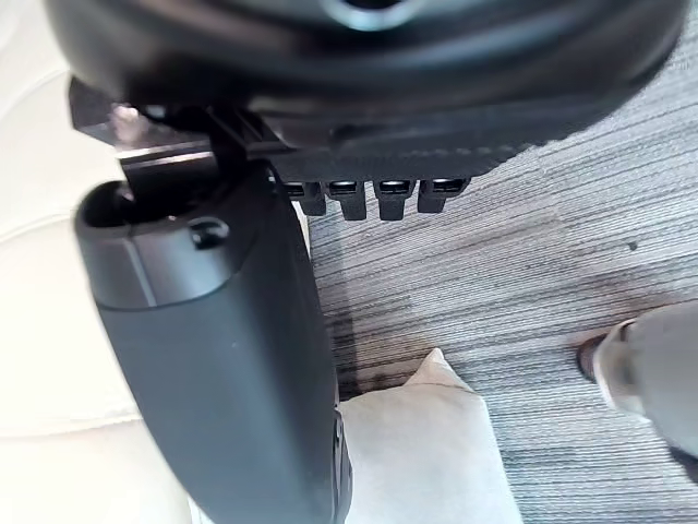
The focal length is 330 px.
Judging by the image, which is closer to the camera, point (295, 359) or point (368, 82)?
point (368, 82)

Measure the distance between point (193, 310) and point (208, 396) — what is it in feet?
0.060

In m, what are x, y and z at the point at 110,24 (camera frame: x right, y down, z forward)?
(-0.033, -0.032, 0.043)

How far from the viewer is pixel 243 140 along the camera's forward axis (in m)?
0.063

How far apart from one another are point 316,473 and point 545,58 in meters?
0.091

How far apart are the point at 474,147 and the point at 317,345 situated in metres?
0.055

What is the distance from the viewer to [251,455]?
66 millimetres

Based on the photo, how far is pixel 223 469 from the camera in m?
0.067

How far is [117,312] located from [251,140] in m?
0.039

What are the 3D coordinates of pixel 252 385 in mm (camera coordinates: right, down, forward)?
(-20, 23, 62)

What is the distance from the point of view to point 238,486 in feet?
0.226

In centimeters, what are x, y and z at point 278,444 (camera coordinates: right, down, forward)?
(-1.6, 3.6, 6.7)

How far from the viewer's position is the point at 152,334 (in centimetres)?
5.6

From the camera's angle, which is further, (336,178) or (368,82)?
(336,178)

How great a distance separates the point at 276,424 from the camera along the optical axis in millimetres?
66

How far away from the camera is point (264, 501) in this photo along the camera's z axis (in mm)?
71

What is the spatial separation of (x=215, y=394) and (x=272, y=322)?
0.054 feet

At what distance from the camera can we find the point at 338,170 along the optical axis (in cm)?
7.6

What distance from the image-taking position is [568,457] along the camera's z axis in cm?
22.0
